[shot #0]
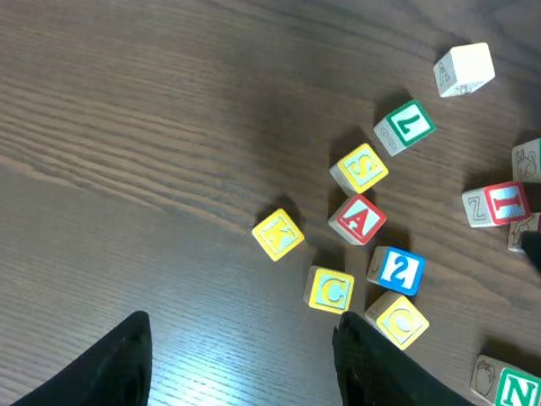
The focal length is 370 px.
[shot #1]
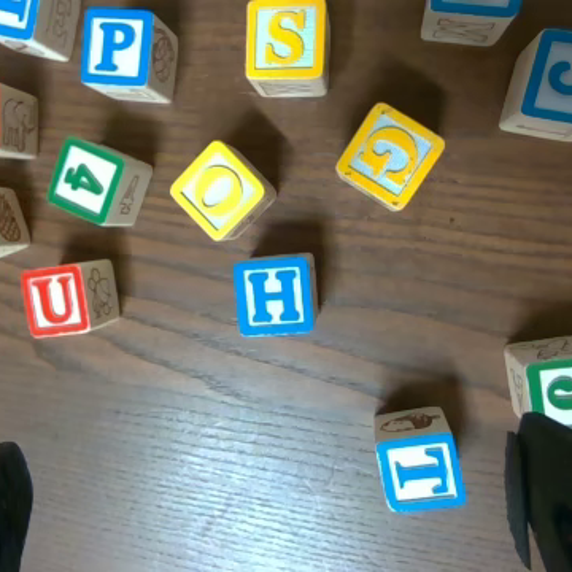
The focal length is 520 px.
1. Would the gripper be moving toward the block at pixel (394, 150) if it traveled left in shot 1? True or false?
False.
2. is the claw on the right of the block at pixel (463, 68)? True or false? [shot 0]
False.
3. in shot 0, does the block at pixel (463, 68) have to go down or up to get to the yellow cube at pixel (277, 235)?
down
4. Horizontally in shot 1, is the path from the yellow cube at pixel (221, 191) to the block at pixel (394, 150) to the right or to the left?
right
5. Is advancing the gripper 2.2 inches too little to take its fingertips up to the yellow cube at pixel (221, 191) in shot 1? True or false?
True.
